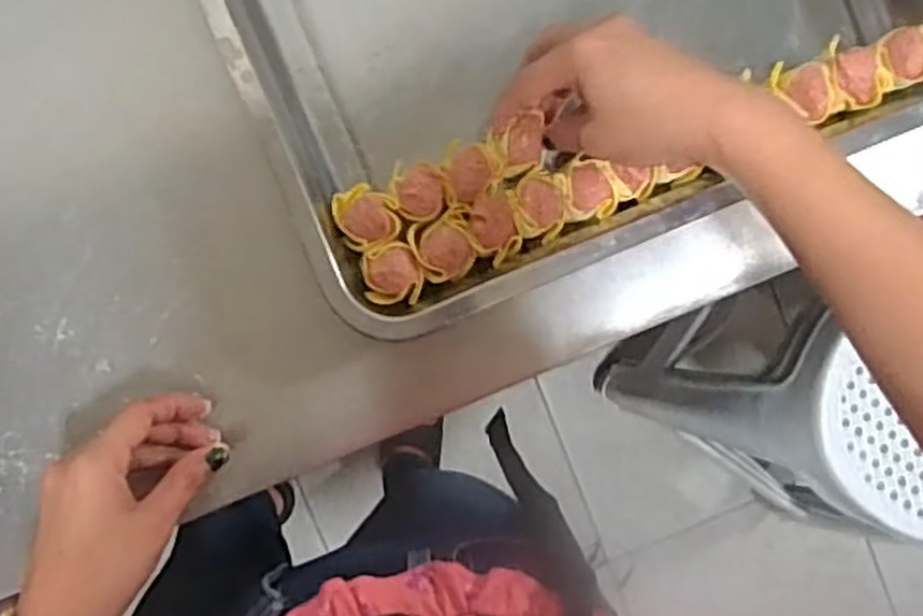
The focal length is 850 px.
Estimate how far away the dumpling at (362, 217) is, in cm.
47.4
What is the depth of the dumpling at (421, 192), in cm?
47.7
